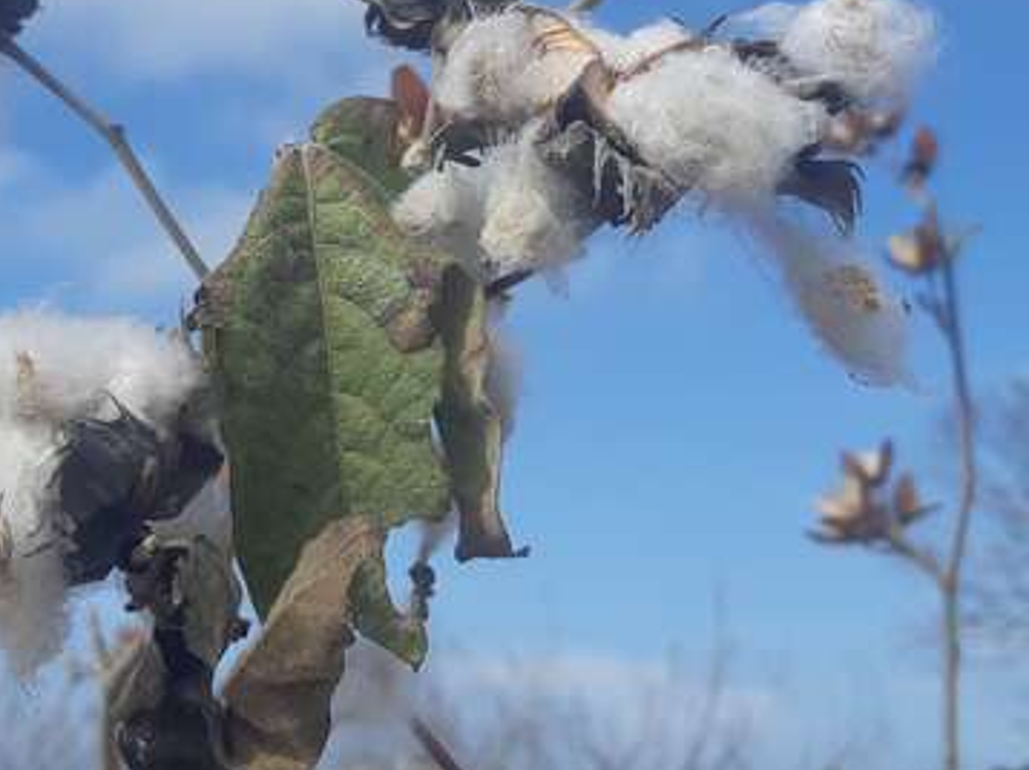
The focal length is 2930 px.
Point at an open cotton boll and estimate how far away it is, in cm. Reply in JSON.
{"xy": [33, 541], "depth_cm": 50.2}
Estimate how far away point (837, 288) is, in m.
0.536
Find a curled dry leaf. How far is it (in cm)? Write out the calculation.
Location: (326, 374)
Endpoints: (314, 145), (366, 633)
Apparent span = √((366 − 314)² + (633 − 145)²) = 491 px
Actual span ≈ 8.7 cm
Distance from the camera = focal length × actual span / apparent span = 2930 × 8.7 / 491 = 51.9 cm
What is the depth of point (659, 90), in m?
0.511
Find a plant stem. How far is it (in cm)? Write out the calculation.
Location: (119, 150)
Endpoints: (10, 38), (208, 274)
Apparent span = √((208 − 10)² + (274 − 38)²) = 308 px
Actual span ≈ 6.7 cm
Distance from the camera = focal length × actual span / apparent span = 2930 × 6.7 / 308 = 63.7 cm
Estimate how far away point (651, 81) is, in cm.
51.5
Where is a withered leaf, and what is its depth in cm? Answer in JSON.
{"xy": [297, 659], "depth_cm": 49.3}
